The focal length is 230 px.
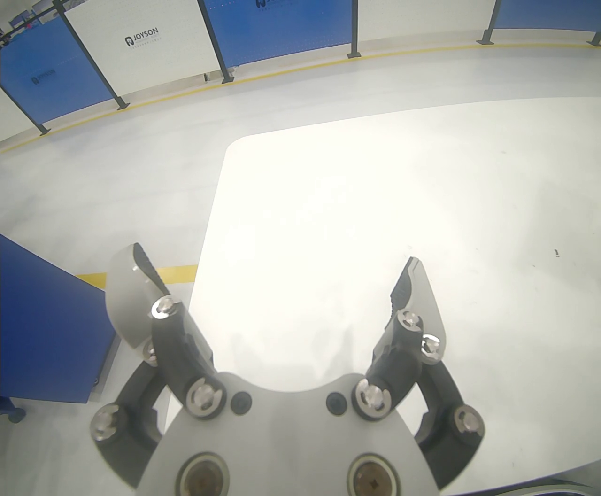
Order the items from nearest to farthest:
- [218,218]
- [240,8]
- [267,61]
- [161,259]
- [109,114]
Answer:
[218,218] < [161,259] < [240,8] < [267,61] < [109,114]

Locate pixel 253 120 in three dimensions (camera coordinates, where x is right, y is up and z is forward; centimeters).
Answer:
(-34.3, 116.3, 201.5)

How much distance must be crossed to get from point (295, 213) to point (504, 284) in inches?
11.54

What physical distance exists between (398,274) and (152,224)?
5.489ft

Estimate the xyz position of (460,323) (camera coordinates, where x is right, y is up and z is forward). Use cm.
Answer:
(18.2, -8.1, 23.5)

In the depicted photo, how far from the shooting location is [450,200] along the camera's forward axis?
13.33 inches

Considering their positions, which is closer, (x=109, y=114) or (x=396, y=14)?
(x=396, y=14)

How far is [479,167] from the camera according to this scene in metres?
0.360

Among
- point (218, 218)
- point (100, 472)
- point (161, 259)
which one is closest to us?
point (218, 218)

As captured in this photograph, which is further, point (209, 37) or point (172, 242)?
point (209, 37)

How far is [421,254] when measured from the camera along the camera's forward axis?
0.956 feet

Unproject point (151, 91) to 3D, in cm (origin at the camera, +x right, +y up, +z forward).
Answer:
(-171.9, 191.4, 262.6)

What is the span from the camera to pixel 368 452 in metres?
0.050

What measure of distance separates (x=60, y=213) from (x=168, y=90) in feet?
6.163

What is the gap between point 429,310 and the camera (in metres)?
0.086

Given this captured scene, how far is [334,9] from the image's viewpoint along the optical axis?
202.9 cm

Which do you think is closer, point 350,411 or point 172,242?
point 350,411

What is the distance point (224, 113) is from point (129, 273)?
2.572 meters

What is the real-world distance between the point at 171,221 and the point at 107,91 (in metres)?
2.465

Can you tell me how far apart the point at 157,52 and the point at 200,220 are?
2231 mm

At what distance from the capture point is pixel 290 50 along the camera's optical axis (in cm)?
234.6

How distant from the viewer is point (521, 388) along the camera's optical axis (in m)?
0.191

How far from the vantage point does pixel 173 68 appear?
2.400 metres
